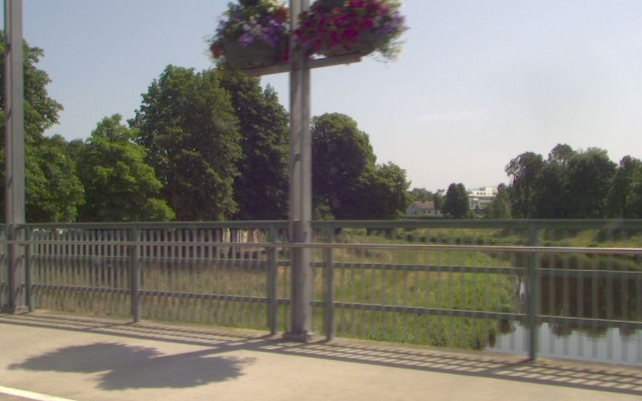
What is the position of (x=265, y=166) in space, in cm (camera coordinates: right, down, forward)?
(-525, -306, 5559)

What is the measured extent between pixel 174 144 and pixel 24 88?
3877 cm

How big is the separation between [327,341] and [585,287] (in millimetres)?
27275

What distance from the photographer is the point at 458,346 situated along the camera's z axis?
3479cm

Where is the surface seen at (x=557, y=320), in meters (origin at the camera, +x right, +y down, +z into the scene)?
(2.18, 1.07, 5.71)

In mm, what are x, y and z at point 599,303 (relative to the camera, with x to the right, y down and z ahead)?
(2465, 880, 5509)

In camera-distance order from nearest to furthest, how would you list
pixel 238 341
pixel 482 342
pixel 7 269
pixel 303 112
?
pixel 303 112 < pixel 7 269 < pixel 238 341 < pixel 482 342

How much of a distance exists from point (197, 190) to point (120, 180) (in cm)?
798

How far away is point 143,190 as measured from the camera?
42.1 meters

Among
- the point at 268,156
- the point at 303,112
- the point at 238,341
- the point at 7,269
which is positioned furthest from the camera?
the point at 268,156

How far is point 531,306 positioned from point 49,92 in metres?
35.4

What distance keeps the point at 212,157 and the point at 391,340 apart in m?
26.2

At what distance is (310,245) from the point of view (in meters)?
6.82

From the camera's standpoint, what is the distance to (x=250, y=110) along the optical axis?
55916 mm

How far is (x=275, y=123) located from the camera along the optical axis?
56301 mm

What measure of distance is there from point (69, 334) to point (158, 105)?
4513 cm

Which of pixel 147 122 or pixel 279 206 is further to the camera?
pixel 279 206

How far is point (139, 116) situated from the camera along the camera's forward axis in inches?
1957

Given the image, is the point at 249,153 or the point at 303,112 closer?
the point at 303,112

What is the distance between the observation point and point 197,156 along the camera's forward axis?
1854 inches

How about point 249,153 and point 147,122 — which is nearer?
point 147,122

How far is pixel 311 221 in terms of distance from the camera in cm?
685

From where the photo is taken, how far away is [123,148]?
135ft
